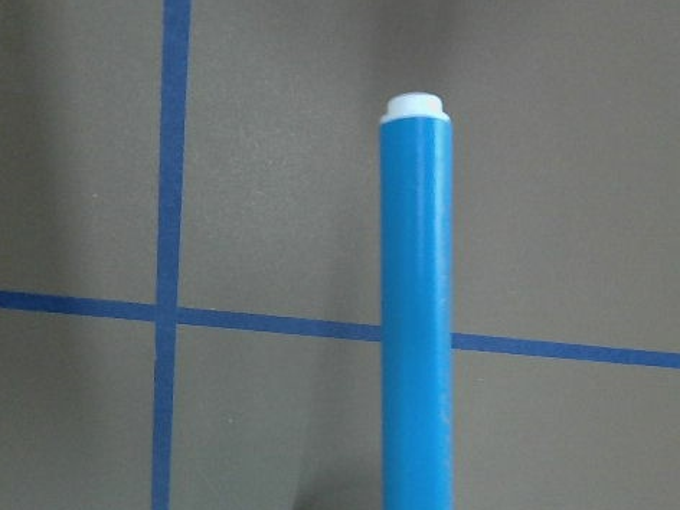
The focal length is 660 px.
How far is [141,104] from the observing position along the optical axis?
274 mm

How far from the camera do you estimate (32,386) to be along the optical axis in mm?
340

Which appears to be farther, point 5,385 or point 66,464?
point 66,464

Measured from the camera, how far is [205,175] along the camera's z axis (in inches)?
11.42

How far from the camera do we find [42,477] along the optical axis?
0.371 meters

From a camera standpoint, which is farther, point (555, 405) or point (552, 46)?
point (555, 405)

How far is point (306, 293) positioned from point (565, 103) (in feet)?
0.477

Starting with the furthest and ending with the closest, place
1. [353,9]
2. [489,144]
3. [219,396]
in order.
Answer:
[219,396]
[489,144]
[353,9]

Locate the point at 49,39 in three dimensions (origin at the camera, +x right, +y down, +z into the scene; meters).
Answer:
(-0.111, -0.083, 0.260)

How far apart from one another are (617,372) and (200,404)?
8.89 inches

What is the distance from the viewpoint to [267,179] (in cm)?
29.3

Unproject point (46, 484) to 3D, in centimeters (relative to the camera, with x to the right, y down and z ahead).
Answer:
(-16.4, 12.9, 37.4)

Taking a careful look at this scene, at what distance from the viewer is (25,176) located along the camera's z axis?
11.26 inches

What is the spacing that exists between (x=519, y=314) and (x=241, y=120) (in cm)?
16.8

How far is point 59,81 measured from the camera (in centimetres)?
26.8

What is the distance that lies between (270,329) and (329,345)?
0.103ft

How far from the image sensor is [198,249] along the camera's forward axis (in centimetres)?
30.8

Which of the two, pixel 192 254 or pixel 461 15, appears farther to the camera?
pixel 192 254

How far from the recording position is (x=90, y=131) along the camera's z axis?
0.278m

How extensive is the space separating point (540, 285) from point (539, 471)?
0.133 m

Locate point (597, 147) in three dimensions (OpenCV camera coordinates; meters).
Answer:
(0.114, -0.048, 0.294)

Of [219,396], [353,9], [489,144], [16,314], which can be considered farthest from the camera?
[219,396]
